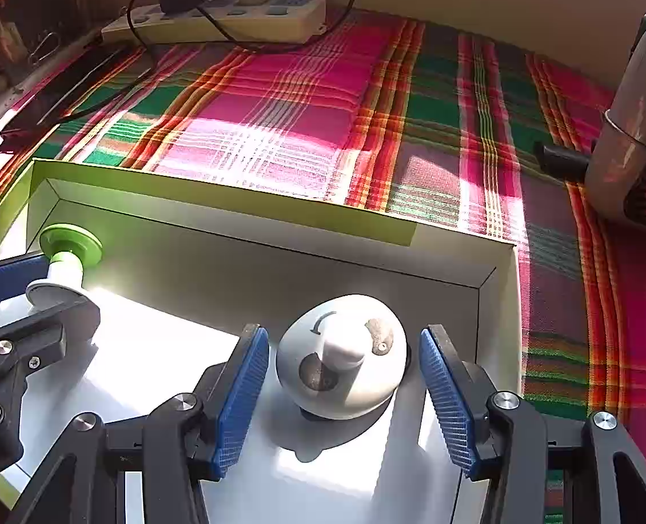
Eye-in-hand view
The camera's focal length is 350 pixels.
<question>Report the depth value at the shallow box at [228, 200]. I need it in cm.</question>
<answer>Approx. 13.2 cm.</answer>
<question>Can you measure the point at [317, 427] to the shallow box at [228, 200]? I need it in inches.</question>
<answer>Approx. 3.6 in.</answer>
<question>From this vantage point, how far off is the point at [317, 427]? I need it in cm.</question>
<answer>Approx. 11.5 cm.</answer>
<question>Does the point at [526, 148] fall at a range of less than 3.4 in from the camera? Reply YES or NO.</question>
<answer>NO.</answer>
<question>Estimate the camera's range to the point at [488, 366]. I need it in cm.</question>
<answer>Approx. 11.2 cm.</answer>
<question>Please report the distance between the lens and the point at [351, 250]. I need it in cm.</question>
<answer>Approx. 13.8 cm.</answer>
